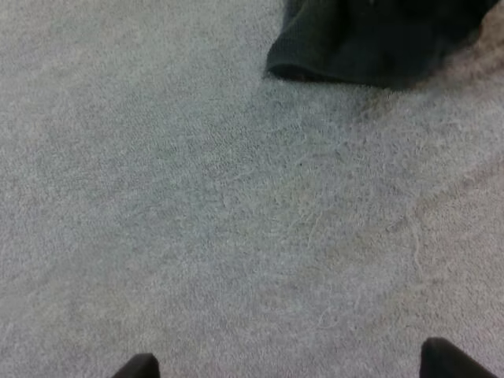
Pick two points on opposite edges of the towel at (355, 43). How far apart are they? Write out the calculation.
Real span ~ 16.7 cm
Edges: (273, 43), (472, 43)
Span in the image = 472 - 273 = 199 px
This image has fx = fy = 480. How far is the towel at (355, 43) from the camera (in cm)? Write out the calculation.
Depth = focal length * real span / span in the image = 480 * 16.7 / 199 = 40.3 cm
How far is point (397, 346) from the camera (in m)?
0.319
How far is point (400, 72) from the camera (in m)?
0.388
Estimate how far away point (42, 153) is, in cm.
35.4
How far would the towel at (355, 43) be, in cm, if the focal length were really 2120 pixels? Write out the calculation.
Depth = focal length * real span / span in the image = 2120 * 16.7 / 199 = 177.9 cm
